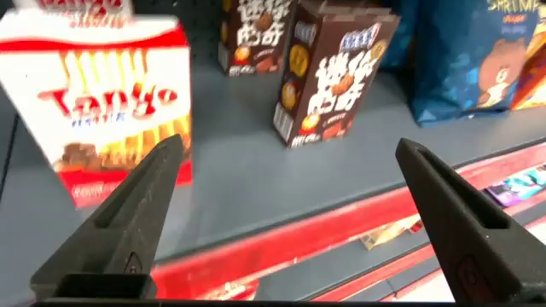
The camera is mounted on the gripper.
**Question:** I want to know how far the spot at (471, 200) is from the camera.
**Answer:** 8.5 cm

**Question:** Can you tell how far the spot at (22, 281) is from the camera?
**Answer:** 19.4 cm

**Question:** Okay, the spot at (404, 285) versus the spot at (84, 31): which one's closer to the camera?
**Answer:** the spot at (84, 31)

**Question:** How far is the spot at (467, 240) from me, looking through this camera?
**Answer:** 7.8 cm

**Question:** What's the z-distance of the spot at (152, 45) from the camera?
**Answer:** 18.5 cm

